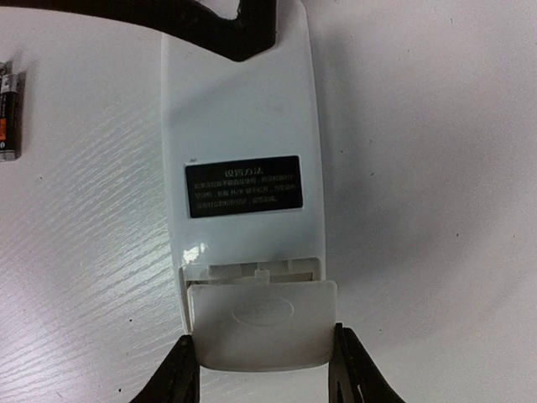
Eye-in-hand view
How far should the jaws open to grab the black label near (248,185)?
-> 1.7 centimeters
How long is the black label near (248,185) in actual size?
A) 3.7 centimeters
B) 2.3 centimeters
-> A
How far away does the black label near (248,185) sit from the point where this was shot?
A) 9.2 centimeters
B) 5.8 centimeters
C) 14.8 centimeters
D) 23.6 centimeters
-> A
